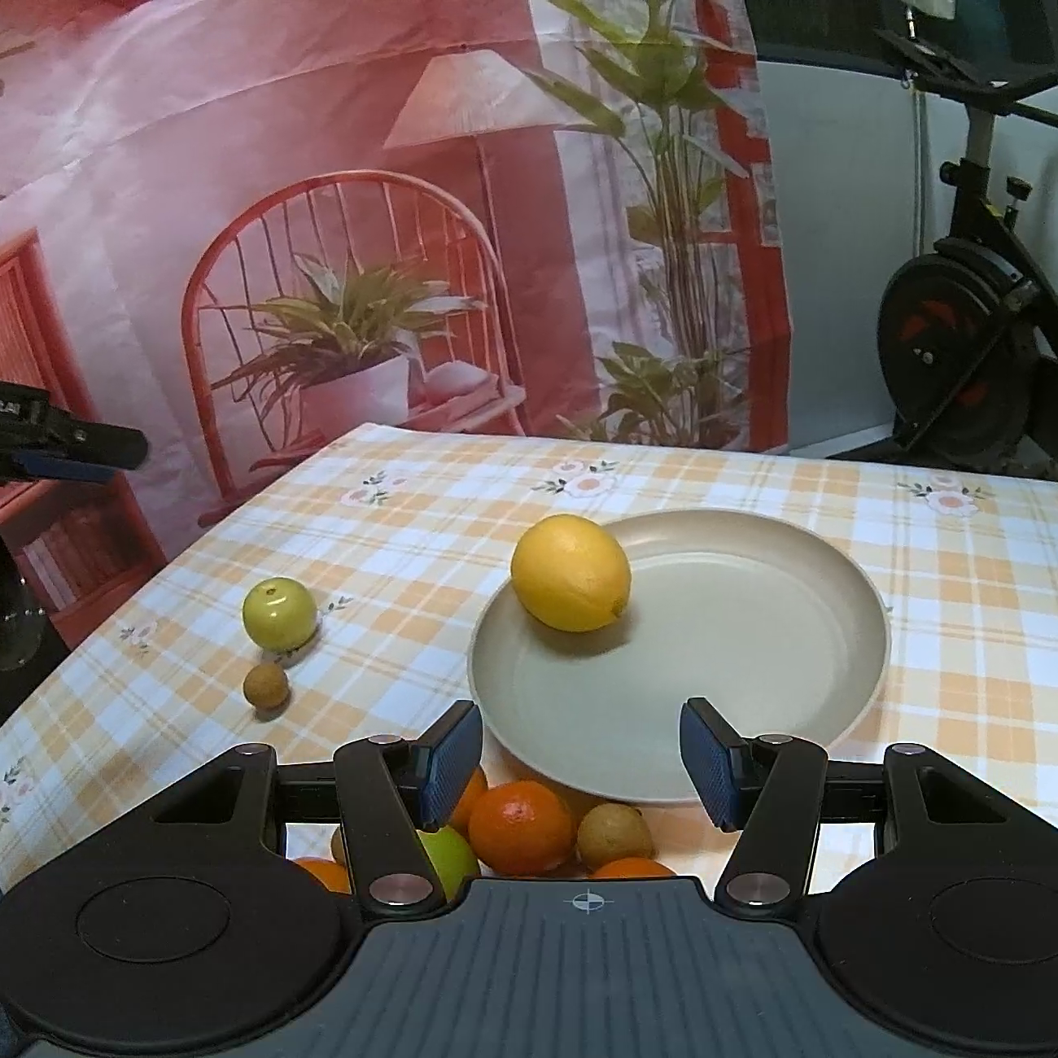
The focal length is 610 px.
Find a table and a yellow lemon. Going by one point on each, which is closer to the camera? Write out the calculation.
Table: at (1016, 652), depth: about 24.6 cm
Yellow lemon: at (570, 572), depth: about 29.3 cm
Depths: 24.6 < 29.3
Closer: table
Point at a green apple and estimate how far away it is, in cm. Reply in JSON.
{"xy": [280, 613], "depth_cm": 33.2}
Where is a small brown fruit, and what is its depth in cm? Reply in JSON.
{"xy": [265, 684], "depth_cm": 30.2}
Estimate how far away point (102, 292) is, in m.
0.474
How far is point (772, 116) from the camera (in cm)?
101.1
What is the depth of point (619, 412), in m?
0.898
